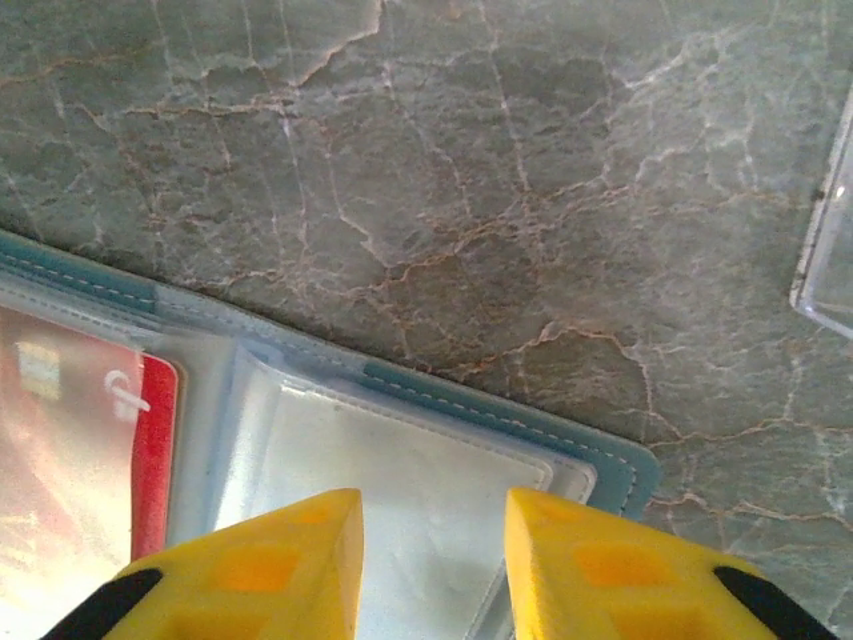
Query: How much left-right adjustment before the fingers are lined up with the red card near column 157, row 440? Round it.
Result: 6 centimetres to the left.
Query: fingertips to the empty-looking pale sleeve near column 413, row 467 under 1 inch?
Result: Yes.
